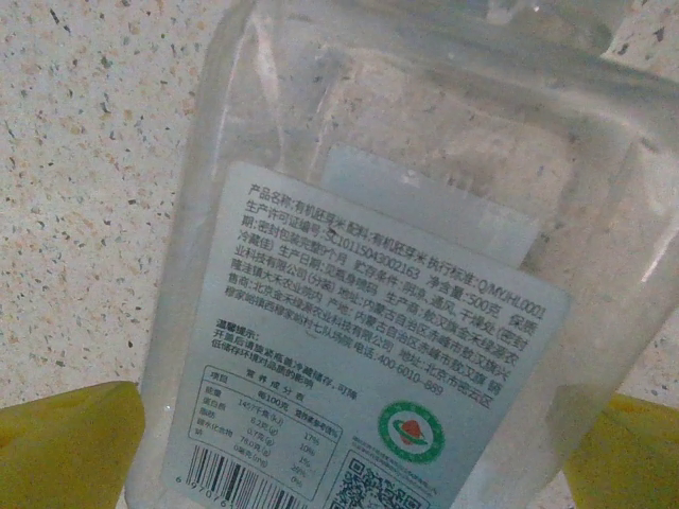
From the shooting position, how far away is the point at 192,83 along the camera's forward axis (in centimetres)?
12.8

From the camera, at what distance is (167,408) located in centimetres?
16.7

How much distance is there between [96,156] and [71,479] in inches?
4.44

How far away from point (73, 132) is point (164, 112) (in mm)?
41

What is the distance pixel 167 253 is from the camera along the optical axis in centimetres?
14.8

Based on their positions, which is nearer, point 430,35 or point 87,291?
point 430,35

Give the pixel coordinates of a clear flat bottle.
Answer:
(383, 318)

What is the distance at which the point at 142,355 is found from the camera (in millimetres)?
165

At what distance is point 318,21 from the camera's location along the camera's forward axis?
0.112 m

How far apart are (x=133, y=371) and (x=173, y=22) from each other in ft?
0.432

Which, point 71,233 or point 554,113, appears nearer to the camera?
point 554,113

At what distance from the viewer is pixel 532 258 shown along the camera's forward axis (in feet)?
0.365

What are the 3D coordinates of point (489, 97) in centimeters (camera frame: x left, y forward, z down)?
(-3.8, 10.4, -4.0)

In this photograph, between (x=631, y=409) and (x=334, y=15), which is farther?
(x=334, y=15)

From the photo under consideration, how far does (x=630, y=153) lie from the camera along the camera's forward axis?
0.098 meters

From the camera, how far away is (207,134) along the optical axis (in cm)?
13.1

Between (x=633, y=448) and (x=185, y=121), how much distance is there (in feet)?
0.456

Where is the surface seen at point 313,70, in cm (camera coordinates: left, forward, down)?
(0.7, 11.6, -5.2)
